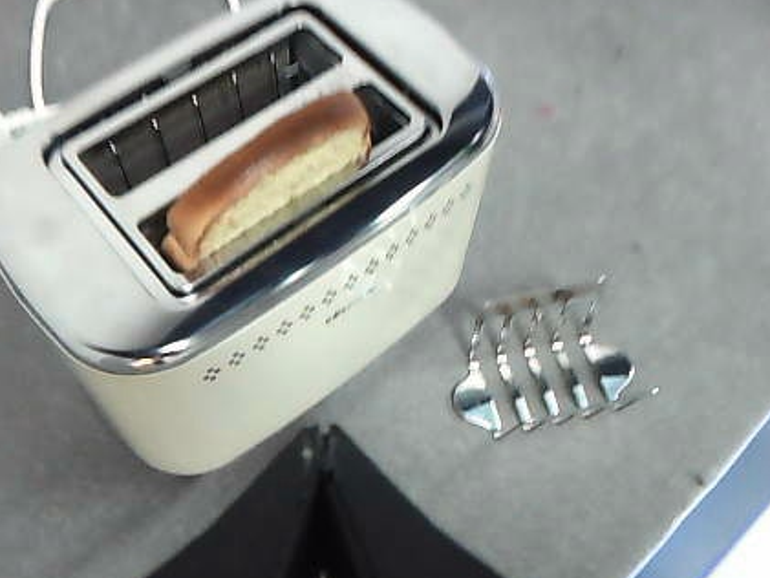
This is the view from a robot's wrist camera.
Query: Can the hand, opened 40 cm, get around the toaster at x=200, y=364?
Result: yes
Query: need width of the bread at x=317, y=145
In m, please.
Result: 0.038
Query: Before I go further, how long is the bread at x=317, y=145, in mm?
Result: 110
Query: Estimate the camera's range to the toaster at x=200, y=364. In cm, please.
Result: 36.1
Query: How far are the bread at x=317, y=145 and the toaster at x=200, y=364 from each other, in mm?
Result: 109
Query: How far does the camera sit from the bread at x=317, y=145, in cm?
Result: 36.6
